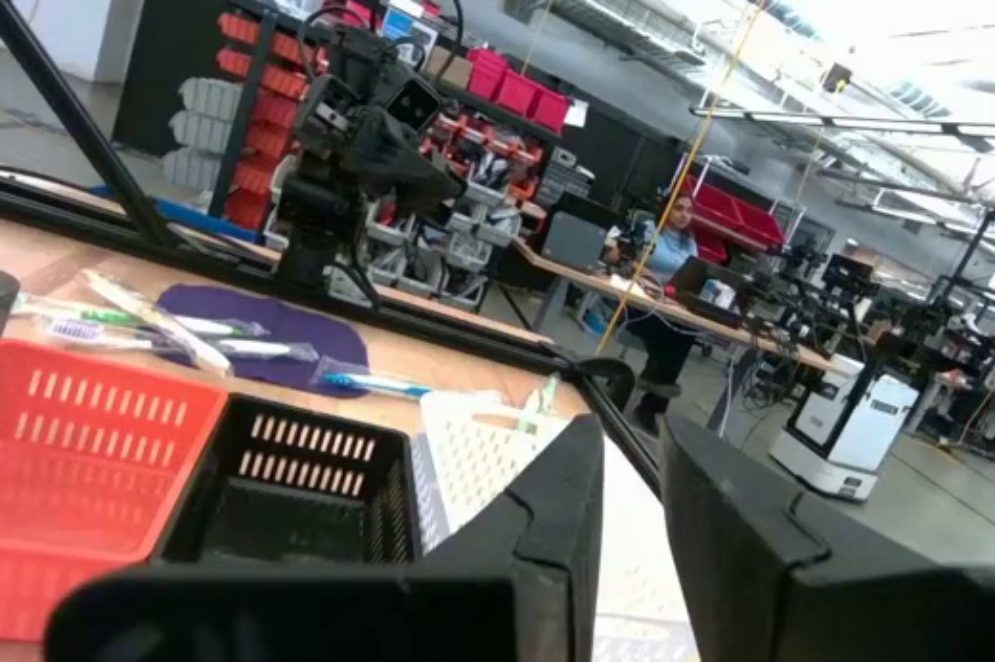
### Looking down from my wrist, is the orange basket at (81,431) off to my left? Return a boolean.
true

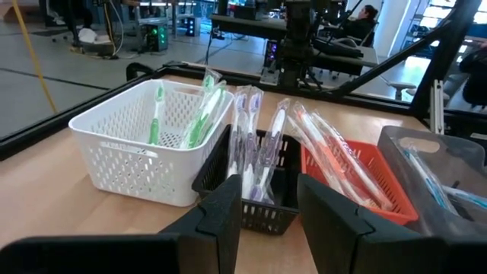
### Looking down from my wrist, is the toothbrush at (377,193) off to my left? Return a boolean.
false

